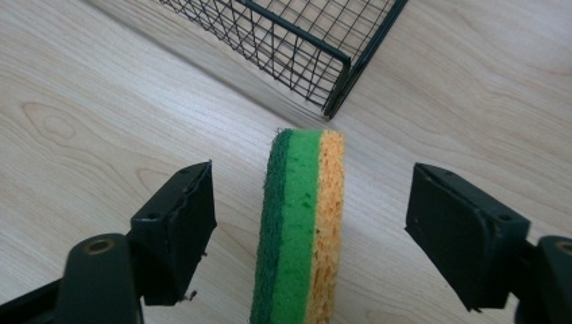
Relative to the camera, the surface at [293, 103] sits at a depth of 21 cm.
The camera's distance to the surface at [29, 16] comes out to 22 cm.
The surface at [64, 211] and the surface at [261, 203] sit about 13 cm from each other.
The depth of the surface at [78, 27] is 22 cm.
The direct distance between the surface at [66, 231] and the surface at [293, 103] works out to 17 cm.
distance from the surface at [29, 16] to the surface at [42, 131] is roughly 9 cm
